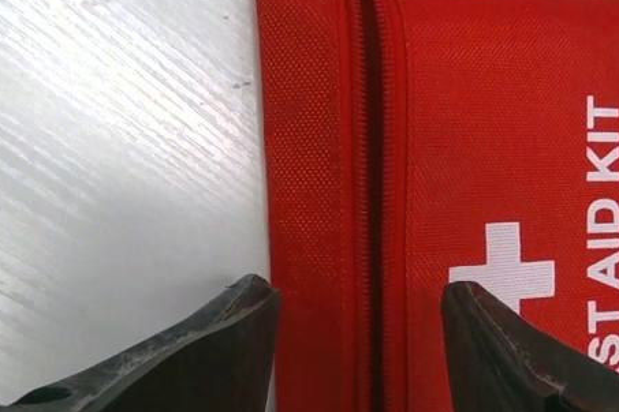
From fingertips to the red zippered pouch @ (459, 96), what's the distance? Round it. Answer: The fingertips are 6 centimetres from the red zippered pouch.
